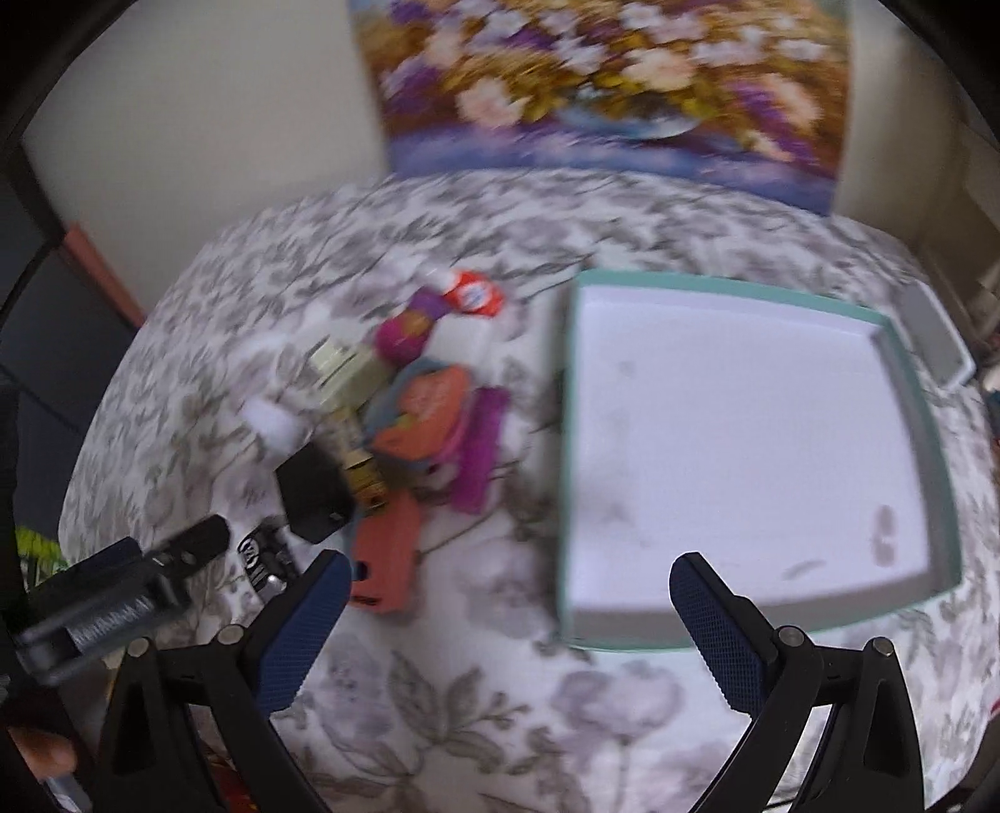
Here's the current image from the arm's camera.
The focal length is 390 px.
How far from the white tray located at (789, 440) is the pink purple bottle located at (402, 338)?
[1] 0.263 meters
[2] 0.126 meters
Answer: 1
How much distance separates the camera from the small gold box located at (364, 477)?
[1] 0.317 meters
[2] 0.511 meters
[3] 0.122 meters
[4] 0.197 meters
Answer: 4
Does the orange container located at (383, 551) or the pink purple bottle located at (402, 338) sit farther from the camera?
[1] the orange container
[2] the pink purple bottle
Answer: 2
